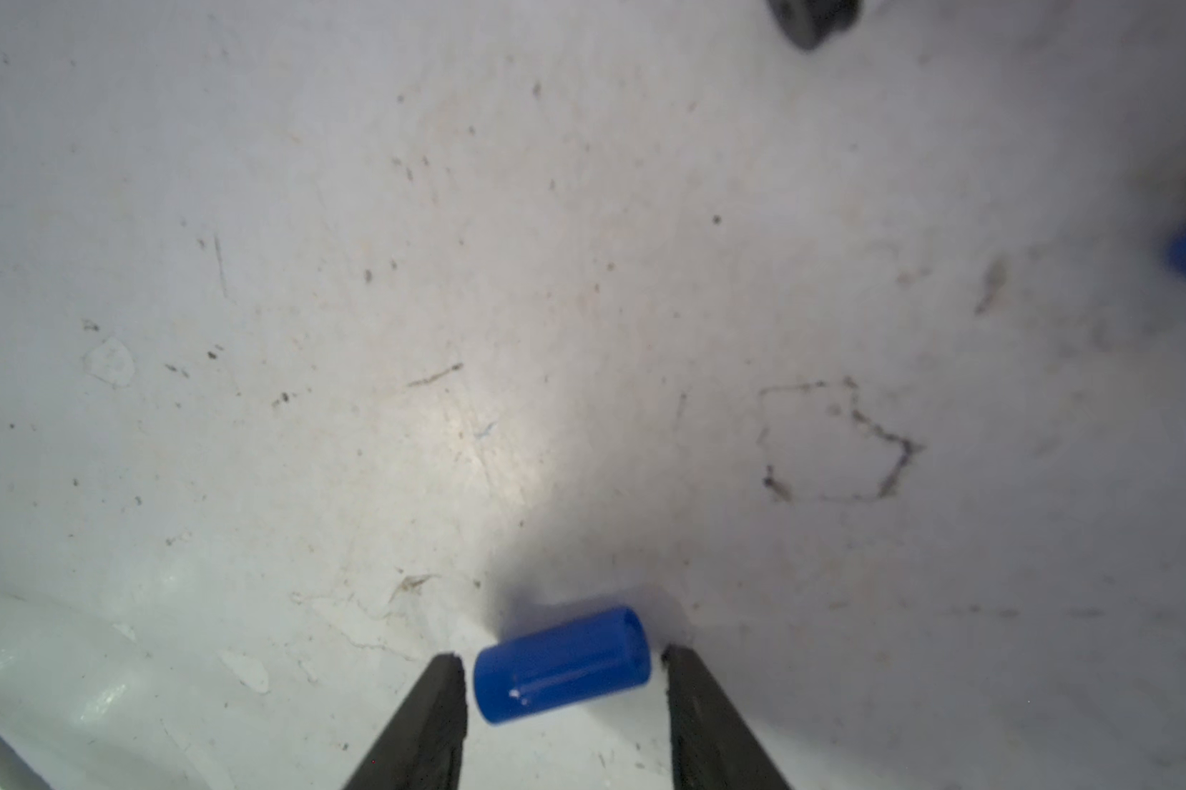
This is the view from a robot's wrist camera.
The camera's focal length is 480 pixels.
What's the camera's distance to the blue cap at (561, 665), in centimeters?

9.3 centimeters

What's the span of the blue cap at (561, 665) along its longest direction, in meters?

0.036 meters

